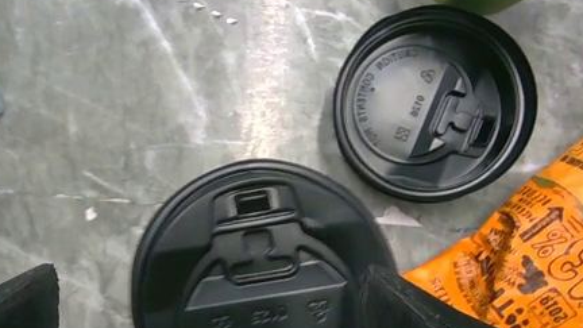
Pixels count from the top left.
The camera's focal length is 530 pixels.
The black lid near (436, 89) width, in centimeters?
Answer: 9.2 centimeters.
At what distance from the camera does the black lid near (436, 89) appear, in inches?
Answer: 10.2 inches.
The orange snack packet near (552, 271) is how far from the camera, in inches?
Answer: 9.5 inches.
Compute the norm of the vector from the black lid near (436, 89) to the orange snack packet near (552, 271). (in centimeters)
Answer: 10.1 centimeters.
